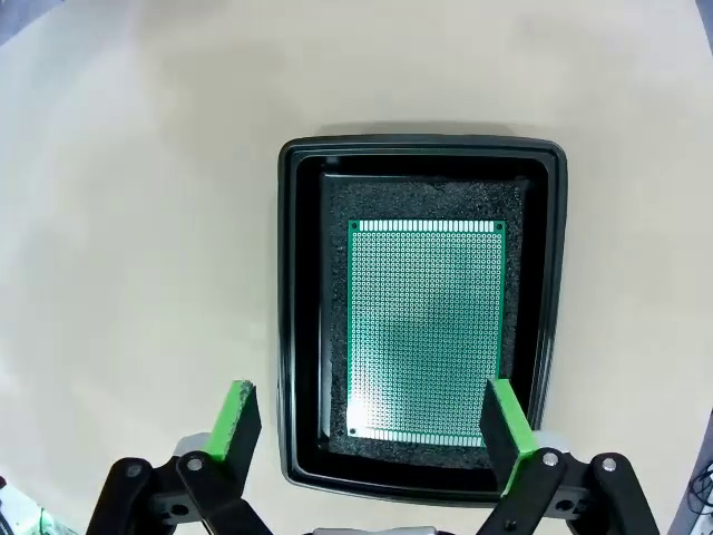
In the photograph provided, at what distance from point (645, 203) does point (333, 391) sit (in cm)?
20.5

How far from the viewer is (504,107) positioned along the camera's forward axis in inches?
7.57

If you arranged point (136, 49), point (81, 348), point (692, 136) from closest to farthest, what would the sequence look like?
point (692, 136) < point (136, 49) < point (81, 348)

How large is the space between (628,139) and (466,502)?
0.219 metres

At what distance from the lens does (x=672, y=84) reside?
16.6 centimetres

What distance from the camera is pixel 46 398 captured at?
11.91 inches

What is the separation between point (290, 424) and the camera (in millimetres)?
209

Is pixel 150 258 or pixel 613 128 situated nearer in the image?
pixel 613 128

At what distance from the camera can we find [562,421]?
202mm

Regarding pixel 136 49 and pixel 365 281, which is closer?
pixel 365 281

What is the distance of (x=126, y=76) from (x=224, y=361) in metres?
0.226

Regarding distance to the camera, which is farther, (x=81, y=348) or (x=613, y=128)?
(x=81, y=348)

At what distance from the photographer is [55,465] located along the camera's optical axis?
0.316m

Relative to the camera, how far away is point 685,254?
17.6 centimetres

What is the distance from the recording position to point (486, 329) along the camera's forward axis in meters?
0.196

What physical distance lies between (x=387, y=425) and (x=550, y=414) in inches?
3.75

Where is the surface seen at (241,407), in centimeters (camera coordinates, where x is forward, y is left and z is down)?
(11.7, 3.6, 4.1)

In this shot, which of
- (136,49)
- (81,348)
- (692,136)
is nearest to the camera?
(692,136)

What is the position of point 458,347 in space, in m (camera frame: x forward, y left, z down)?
(0.200, -0.052, 0.037)

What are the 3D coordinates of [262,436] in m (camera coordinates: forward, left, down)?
(0.245, 0.063, 0.106)

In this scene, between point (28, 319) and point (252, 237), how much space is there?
0.906 feet

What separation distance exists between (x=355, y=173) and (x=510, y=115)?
8.9 cm

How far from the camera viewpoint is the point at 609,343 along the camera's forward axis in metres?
0.192
